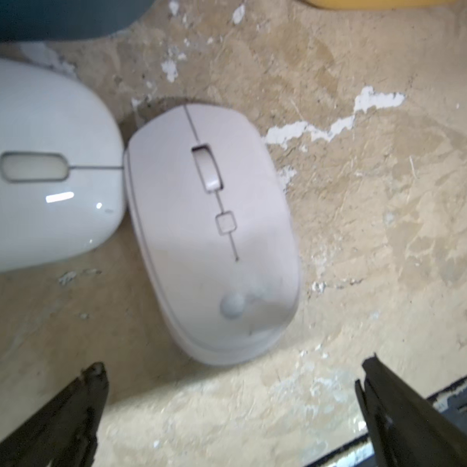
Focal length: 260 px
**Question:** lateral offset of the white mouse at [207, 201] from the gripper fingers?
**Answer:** left by 1.1 centimeters

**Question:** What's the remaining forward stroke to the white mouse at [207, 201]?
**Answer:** 2.1 centimeters

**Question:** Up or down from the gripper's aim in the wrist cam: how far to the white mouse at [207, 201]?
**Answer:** up by 5.5 centimeters

